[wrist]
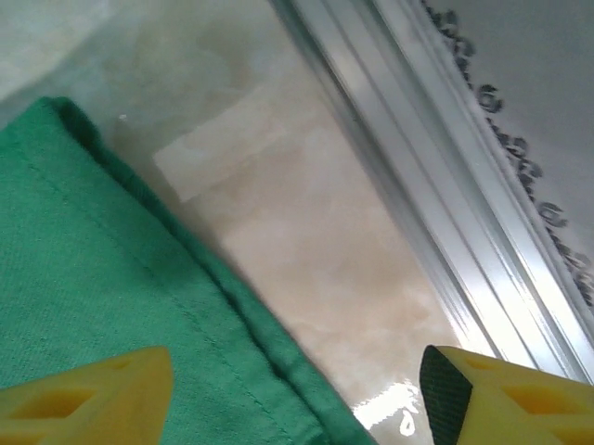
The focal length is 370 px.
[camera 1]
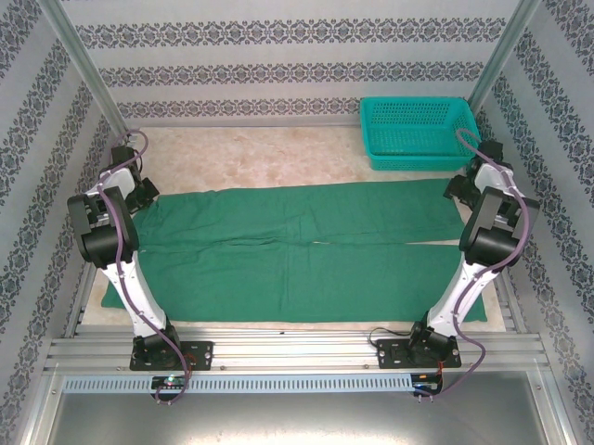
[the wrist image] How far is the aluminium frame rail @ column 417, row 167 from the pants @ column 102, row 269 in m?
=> 0.113 metres
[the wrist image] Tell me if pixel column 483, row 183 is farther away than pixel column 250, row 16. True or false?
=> true
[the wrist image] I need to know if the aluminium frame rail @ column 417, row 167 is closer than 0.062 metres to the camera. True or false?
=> false
